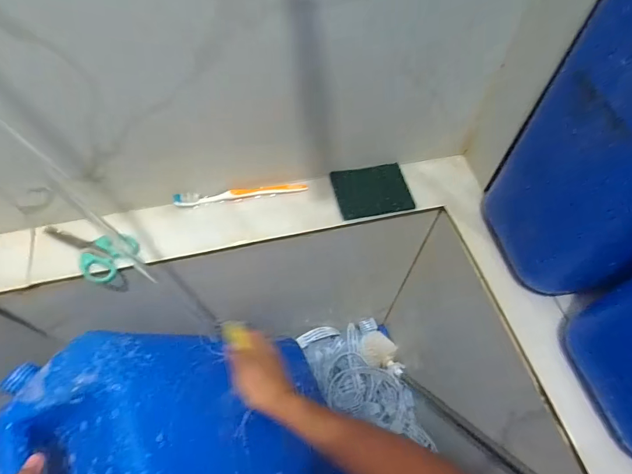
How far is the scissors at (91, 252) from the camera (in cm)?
47.2
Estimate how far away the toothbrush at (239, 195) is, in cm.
52.8
